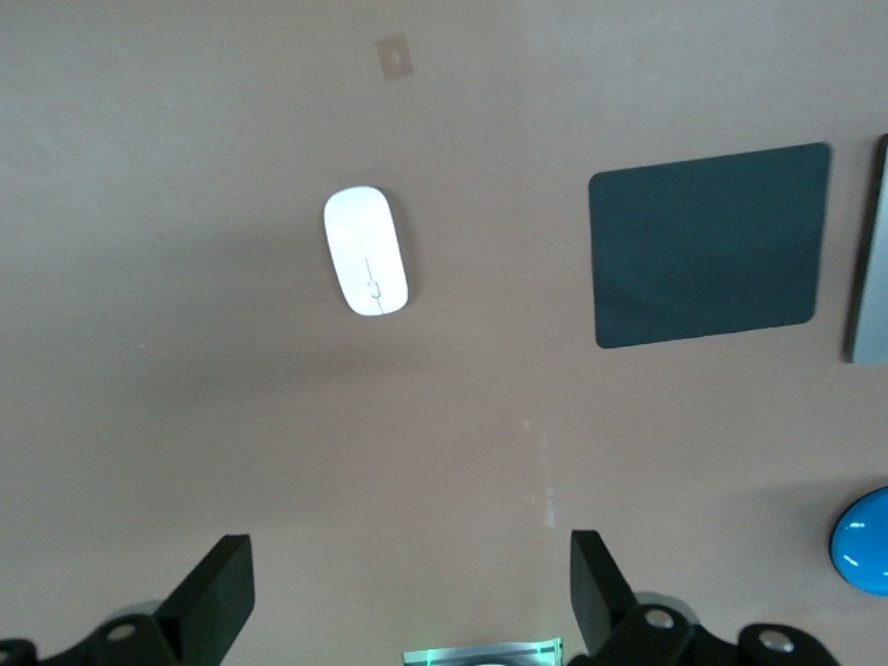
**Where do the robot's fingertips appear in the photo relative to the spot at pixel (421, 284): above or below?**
below

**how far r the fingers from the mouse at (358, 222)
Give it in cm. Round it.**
34

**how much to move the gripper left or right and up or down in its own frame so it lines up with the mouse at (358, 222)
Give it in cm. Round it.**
7 left, 13 up

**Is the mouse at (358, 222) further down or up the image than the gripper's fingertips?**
up

